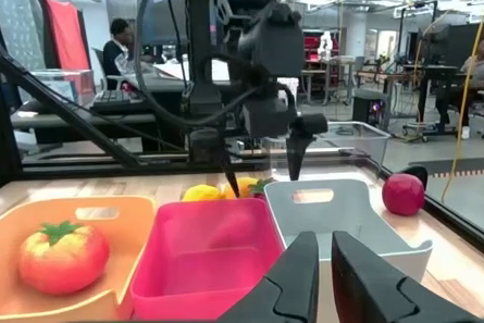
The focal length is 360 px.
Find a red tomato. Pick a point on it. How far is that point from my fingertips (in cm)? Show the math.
Where the fingertips would meet: at (325, 249), depth ≈ 10.9 cm
Red tomato: at (64, 251), depth ≈ 33.5 cm
Forward = object depth - fingertip depth = 33.5 - 10.9 = 22.6 cm
Right of the fingertips ≈ -22.7 cm
Down from the fingertips ≈ 4.2 cm
Straight-line distance = sqrt(forward^2 + right^2 + down^2) = sqrt(22.6^2 + (-22.7)^2 + 4.2^2) = 32.3 cm
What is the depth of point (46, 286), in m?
0.34
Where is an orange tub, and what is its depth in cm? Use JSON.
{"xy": [9, 317], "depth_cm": 21.5}
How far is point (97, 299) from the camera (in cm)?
23.6
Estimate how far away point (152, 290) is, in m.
0.32
